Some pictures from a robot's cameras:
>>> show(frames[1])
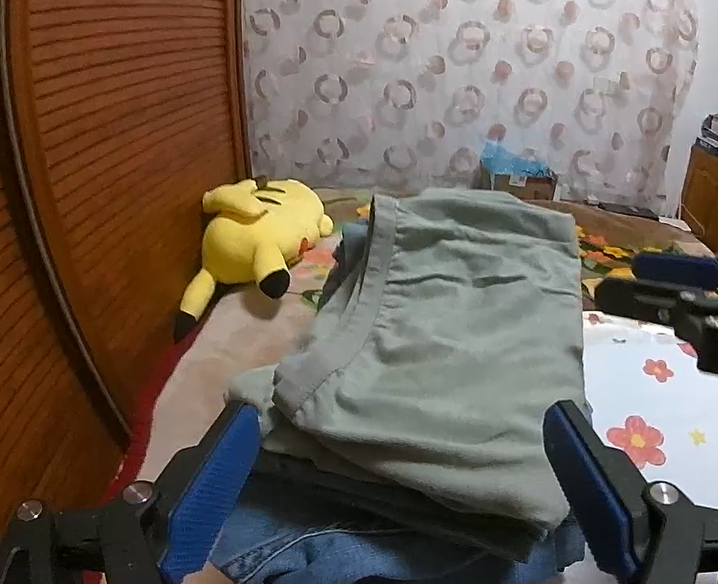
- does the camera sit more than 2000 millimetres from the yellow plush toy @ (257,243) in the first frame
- no
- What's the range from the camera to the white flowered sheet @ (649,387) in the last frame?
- 305 millimetres
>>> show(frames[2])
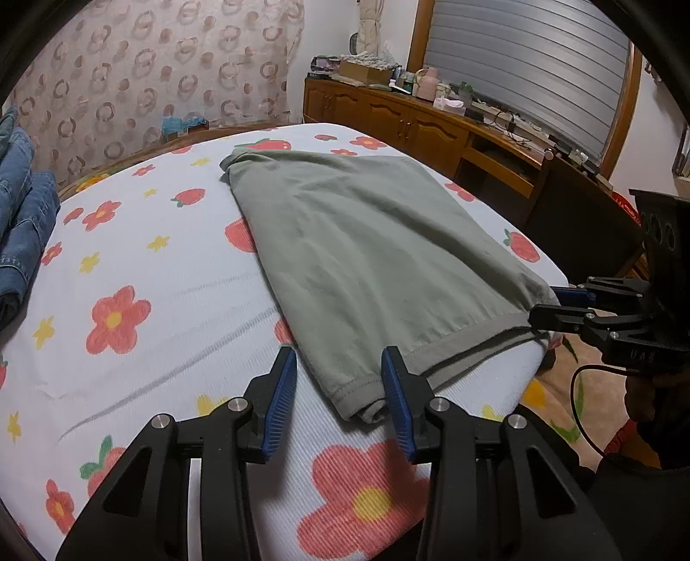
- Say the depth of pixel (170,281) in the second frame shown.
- 157 millimetres
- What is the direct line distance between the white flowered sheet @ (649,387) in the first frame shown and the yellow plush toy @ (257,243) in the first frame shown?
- 722 millimetres
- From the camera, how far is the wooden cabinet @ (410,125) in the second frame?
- 1240 millimetres
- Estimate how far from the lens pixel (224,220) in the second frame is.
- 205 millimetres
